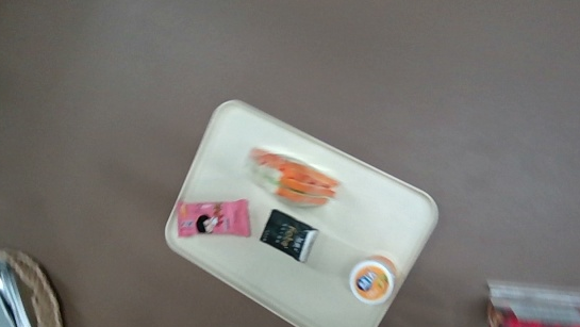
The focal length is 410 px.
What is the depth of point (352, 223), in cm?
60.5
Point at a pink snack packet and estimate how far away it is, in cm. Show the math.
Location: (208, 216)
Opposite edges: (177, 217), (248, 217)
Size in pixels = 248 - 177 = 71 px
Physical size ≈ 11.7 cm
Depth = focal length × physical size / size in pixels = 410 × 11.7 / 71 = 67.6 cm
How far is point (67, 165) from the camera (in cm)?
76.5
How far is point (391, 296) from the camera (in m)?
0.588
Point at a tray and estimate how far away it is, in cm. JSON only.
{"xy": [380, 215], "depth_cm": 59.3}
